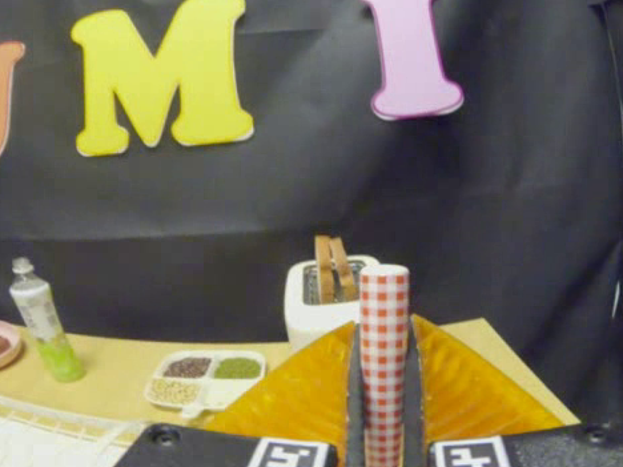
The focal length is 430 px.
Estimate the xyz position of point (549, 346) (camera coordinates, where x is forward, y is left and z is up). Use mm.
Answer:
(786, -482, -302)

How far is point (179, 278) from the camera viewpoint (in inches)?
29.82

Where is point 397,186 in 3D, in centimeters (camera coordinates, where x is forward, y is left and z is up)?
(72.5, -14.7, 9.1)

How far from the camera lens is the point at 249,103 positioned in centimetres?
69.5

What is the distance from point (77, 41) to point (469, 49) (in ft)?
2.470

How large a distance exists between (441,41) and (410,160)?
0.826ft

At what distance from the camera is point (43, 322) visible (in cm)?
49.8

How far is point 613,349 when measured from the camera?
0.734 m

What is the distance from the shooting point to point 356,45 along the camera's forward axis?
26.25 inches

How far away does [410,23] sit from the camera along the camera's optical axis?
64.9 centimetres

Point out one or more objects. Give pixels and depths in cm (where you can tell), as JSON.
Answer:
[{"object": "clear bottle", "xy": [43, 322]}, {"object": "ribbed orange plate", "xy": [474, 393]}, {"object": "divided tray", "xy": [208, 377], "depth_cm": 55.2}, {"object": "white toaster", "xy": [321, 298], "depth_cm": 45.0}, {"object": "spoon", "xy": [384, 359]}, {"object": "wooden tabletop", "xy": [108, 359], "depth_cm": 61.2}]

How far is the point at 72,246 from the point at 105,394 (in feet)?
1.196

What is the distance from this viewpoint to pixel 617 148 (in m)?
0.655

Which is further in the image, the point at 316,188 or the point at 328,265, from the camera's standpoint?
the point at 316,188

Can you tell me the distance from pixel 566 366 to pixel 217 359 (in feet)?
2.360

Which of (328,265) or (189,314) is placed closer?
(328,265)

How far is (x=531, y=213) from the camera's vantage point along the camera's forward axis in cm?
72.1

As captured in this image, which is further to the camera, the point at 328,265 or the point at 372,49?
the point at 372,49
